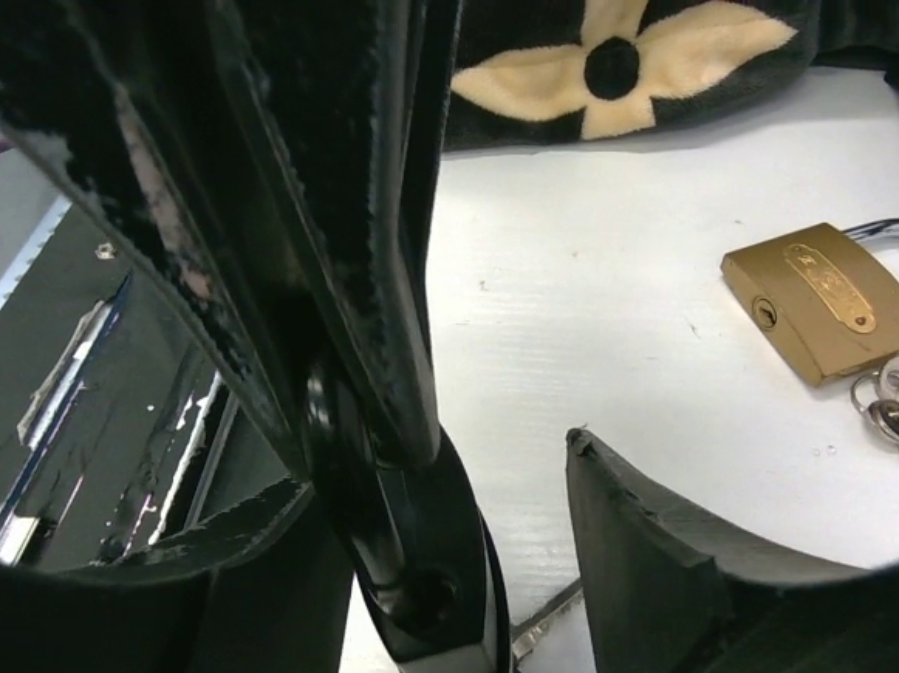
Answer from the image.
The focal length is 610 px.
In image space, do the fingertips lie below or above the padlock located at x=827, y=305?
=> In the photo, the fingertips are below the padlock located at x=827, y=305.
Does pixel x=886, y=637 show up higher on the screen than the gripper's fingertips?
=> No.
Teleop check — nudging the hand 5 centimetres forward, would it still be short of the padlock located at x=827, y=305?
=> yes
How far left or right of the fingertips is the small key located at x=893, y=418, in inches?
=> From here, 5.9 inches to the right.
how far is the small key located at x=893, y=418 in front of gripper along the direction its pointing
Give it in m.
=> The small key located at x=893, y=418 is 0.040 metres ahead.
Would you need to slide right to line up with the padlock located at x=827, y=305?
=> yes
